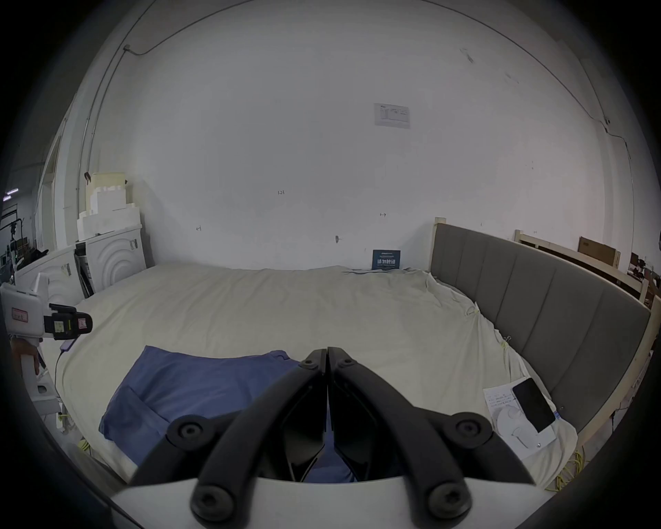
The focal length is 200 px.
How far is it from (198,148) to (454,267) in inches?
68.18

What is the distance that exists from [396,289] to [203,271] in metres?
1.13

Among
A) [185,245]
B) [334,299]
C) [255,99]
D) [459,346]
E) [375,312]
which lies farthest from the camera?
[185,245]

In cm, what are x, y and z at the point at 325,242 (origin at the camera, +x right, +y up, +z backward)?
(-3.2, 13.5, -118.3)

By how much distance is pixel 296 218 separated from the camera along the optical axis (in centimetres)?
114.6

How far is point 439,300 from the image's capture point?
70.7 centimetres

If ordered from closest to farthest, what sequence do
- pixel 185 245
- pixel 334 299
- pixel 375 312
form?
pixel 375 312 → pixel 334 299 → pixel 185 245

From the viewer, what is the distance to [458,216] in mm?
1094

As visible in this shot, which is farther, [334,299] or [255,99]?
[255,99]

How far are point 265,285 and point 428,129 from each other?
133.2 cm

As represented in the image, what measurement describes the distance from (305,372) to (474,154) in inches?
61.02

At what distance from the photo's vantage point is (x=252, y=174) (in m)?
1.07

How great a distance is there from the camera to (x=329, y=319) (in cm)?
63.9

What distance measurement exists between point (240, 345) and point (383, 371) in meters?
0.39

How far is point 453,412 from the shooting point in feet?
0.90

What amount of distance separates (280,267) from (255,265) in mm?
169

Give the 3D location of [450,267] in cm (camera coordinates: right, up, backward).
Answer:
(58.2, -1.1, -83.9)

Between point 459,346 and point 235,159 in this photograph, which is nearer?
point 459,346

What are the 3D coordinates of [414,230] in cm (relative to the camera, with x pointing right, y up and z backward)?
(52.0, 21.5, -113.8)

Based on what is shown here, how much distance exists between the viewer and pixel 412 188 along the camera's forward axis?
1064 millimetres

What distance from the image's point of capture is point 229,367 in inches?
16.07

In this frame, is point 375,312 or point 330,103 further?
point 330,103

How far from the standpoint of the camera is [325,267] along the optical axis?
1196 millimetres
